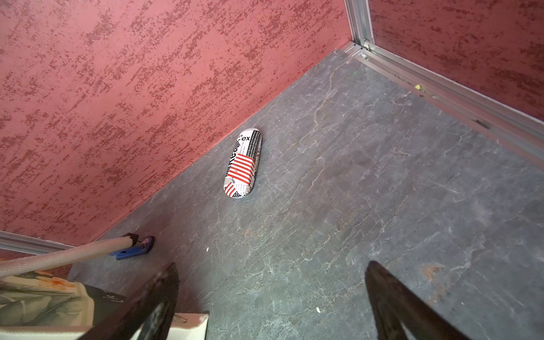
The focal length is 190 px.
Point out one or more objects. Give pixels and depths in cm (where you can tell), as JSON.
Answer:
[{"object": "flag-print oval case", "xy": [243, 163], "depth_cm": 39.7}, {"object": "blue stapler", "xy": [132, 250]}]

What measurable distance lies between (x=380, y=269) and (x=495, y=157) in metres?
0.247

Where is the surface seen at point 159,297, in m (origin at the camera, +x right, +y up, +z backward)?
(-0.046, -0.052, -0.081)

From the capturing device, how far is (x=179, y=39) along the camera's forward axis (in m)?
0.400

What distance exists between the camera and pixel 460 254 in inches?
7.55

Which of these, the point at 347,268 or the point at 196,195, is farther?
the point at 196,195

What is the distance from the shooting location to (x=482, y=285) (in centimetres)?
17.5

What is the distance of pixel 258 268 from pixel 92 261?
658mm

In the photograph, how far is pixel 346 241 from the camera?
253 mm

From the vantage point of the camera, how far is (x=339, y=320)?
217 mm

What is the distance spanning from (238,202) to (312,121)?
0.716ft

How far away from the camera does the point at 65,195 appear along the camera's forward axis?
22.85 inches

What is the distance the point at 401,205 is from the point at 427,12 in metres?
0.294

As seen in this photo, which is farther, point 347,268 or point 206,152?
point 206,152

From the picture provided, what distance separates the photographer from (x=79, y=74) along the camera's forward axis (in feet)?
1.295

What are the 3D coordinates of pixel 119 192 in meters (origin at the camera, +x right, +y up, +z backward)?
(-0.490, -0.080, -0.623)

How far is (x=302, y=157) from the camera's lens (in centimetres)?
36.2

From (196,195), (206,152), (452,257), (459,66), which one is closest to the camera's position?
(452,257)
